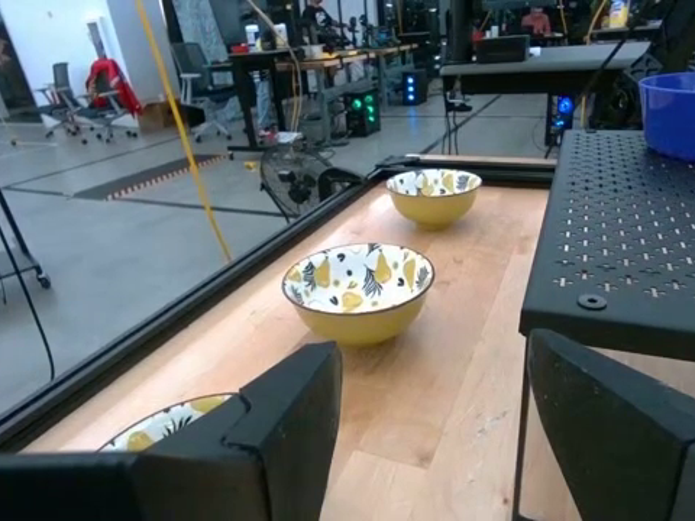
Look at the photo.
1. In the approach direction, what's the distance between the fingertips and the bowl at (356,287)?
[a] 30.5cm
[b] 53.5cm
[a]
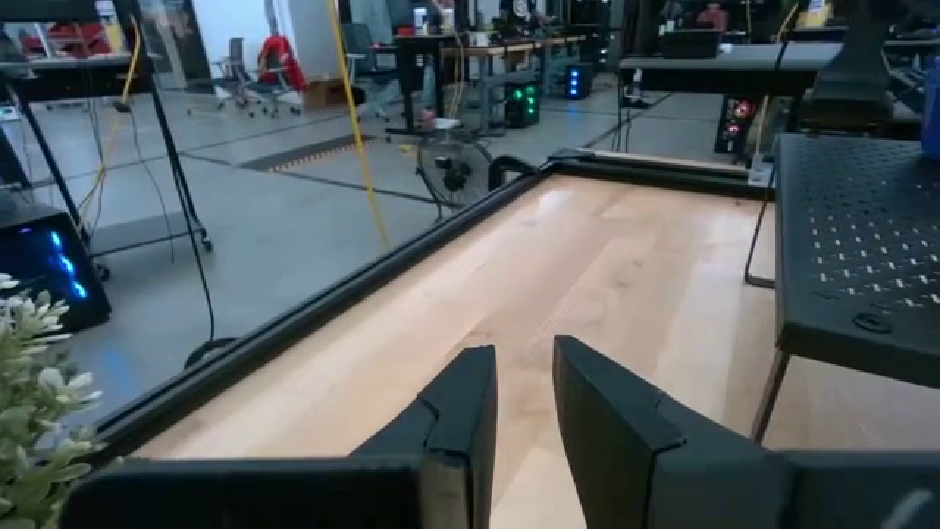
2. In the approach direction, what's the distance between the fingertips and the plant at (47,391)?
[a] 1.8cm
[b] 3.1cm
[a]
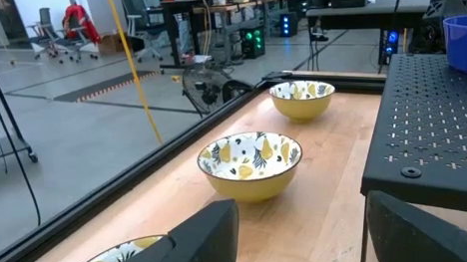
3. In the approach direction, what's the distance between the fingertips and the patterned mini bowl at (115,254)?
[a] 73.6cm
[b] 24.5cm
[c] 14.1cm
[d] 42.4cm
[c]
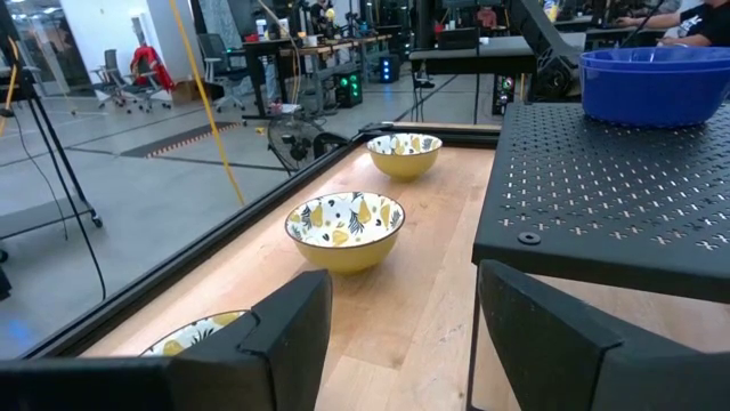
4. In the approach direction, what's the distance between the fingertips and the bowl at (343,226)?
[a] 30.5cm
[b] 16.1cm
[a]
